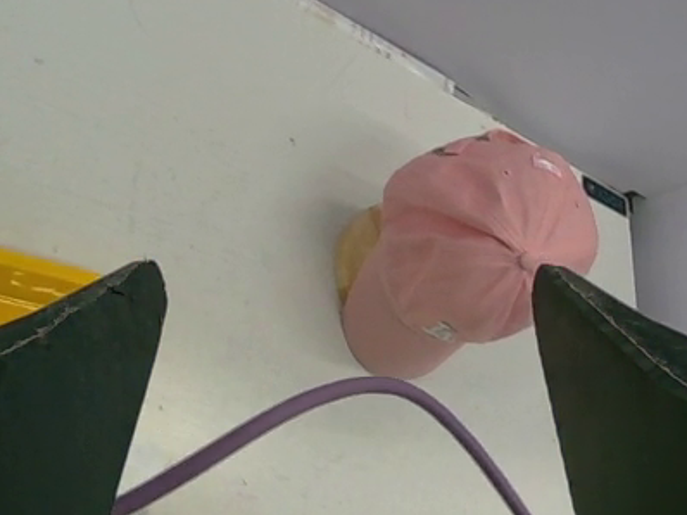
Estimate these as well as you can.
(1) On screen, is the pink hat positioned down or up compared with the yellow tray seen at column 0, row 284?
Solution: up
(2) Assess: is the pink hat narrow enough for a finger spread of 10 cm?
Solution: no
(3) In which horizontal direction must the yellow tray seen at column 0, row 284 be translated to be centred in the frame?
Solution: right
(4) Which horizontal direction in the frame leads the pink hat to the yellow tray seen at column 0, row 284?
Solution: left
